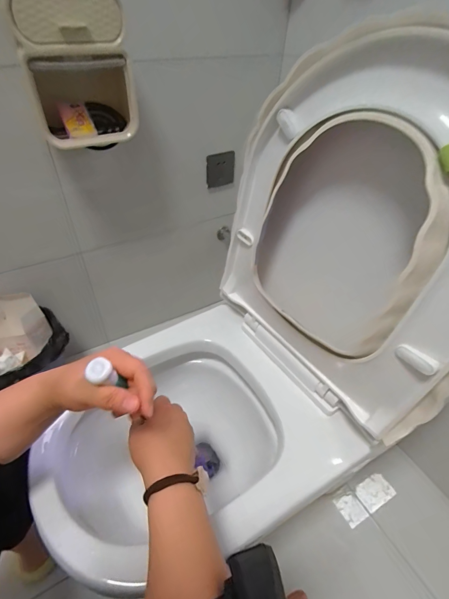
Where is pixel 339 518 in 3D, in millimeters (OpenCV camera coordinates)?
(268, 518, 765)

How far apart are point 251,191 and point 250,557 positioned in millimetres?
445

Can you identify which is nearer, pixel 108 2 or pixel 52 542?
pixel 52 542

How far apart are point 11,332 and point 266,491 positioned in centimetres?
75.9

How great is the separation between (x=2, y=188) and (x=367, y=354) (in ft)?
2.62

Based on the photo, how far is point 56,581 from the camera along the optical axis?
0.62 m

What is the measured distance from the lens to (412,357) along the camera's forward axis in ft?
1.17

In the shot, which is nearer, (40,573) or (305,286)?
(305,286)

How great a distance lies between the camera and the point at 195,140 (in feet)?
2.62

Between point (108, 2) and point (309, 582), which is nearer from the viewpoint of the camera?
point (108, 2)

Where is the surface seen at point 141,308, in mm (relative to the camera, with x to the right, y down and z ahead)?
(-369, 38, 1327)

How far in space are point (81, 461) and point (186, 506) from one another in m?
0.34

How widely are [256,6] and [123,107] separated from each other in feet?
1.76

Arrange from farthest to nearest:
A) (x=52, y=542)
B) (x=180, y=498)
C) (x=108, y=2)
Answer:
(x=108, y=2) > (x=52, y=542) > (x=180, y=498)

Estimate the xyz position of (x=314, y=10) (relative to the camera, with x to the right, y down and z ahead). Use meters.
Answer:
(0.188, -0.616, 0.658)

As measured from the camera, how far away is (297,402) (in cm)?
53.5

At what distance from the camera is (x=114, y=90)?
562 millimetres

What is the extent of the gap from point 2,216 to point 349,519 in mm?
1116

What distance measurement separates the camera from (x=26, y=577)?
61.7 cm

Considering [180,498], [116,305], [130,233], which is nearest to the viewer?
[180,498]

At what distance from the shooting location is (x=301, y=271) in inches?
19.77

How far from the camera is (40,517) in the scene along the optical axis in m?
0.36

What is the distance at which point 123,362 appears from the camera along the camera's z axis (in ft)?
0.96
